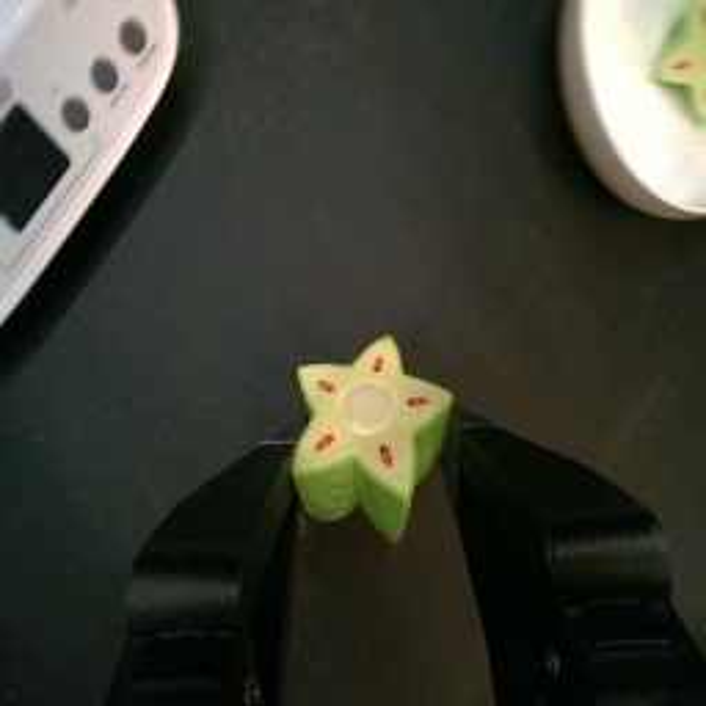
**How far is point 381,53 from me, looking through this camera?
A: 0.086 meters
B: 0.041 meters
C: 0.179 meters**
C

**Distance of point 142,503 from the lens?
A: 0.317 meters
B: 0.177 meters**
B

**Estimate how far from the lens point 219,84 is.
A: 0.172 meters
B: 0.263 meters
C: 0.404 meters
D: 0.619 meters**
A

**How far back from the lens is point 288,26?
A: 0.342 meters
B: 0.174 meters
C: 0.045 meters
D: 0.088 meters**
B

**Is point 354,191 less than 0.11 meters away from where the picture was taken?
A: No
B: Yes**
A

